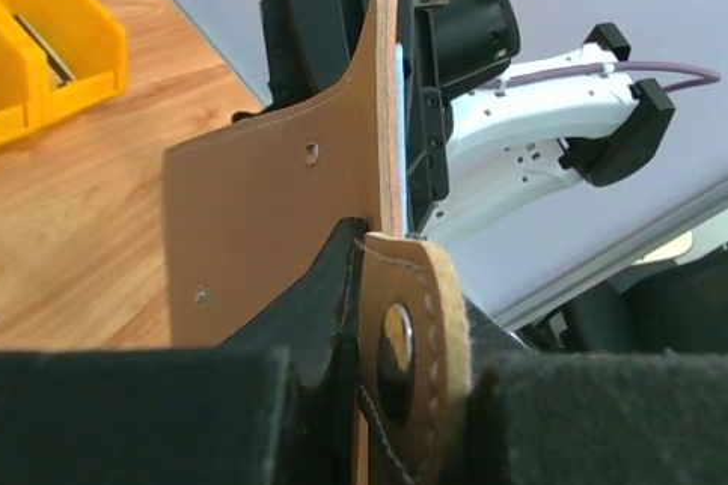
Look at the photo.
Input: how much do we shift the wrist sideways to center the fingers on the small stud at (x=312, y=149)
In cm, please. Don't guess: give 'skip' if it isn't shown.
Output: left by 2.0 centimeters
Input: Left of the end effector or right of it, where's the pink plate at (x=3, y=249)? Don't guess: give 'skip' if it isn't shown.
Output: skip
